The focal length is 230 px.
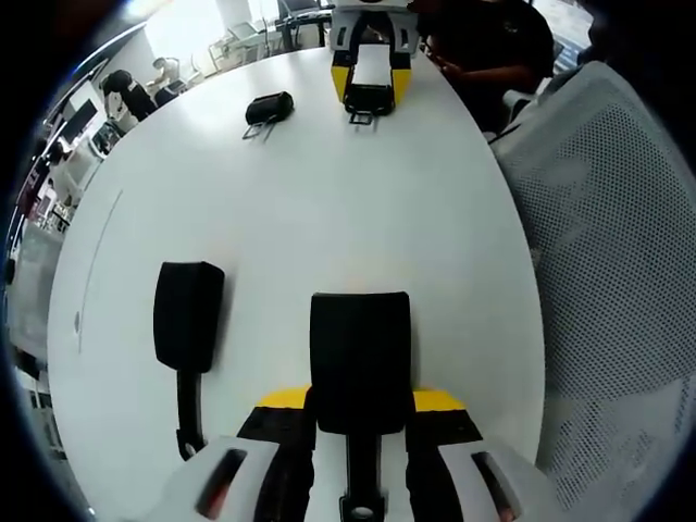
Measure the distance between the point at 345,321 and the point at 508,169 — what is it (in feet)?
0.725

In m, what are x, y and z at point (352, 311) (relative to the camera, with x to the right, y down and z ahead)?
(-0.002, 0.016, 0.104)

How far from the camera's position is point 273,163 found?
0.179 m

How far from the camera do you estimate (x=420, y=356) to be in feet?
0.414

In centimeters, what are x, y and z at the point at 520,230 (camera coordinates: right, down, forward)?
(13.1, -3.7, 15.0)

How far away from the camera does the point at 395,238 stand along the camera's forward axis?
15.0cm

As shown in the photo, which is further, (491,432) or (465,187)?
(465,187)

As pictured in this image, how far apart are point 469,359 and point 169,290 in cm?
19.7

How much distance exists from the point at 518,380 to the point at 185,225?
0.963 feet

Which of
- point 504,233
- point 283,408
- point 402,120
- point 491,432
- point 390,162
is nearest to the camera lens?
point 283,408

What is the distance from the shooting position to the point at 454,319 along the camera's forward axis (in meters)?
0.132

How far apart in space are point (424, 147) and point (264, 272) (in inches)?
6.70

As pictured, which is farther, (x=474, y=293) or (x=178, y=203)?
(x=178, y=203)

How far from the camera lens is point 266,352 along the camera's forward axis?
0.424 feet

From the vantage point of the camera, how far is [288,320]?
0.444ft

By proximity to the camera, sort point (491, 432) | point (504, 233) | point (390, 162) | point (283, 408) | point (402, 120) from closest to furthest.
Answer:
1. point (283, 408)
2. point (491, 432)
3. point (504, 233)
4. point (390, 162)
5. point (402, 120)

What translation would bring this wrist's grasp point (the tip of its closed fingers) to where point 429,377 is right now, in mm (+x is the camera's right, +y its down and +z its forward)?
(38, 1, 6)

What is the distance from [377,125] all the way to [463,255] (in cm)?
15.0

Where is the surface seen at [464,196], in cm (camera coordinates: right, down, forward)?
(8.4, -6.3, 16.0)

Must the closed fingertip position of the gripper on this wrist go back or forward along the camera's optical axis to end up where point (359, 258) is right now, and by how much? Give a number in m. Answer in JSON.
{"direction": "forward", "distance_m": 0.031}

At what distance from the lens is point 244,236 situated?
156mm

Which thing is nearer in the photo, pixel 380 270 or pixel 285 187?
pixel 380 270

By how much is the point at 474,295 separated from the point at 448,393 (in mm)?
64

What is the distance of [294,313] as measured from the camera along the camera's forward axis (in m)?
0.137

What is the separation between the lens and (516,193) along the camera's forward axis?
17.8cm

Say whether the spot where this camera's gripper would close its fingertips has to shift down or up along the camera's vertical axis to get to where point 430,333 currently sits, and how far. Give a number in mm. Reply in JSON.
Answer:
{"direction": "up", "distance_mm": 24}

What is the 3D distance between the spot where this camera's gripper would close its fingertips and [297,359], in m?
0.042
